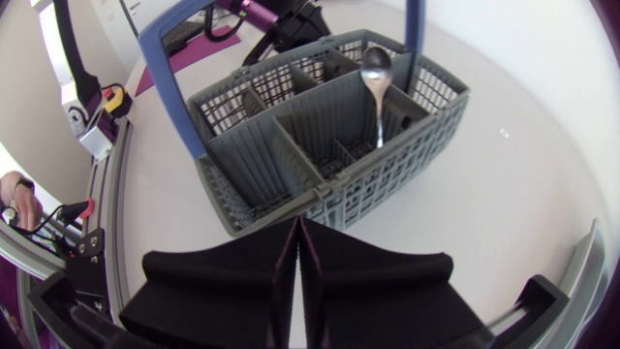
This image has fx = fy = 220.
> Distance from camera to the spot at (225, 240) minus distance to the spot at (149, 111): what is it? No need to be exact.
-19 cm
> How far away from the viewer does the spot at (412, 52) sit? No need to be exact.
21 cm
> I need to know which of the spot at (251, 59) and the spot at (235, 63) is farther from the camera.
the spot at (235, 63)
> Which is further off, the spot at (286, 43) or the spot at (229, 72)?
the spot at (229, 72)
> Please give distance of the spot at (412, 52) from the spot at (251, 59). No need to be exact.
18 cm
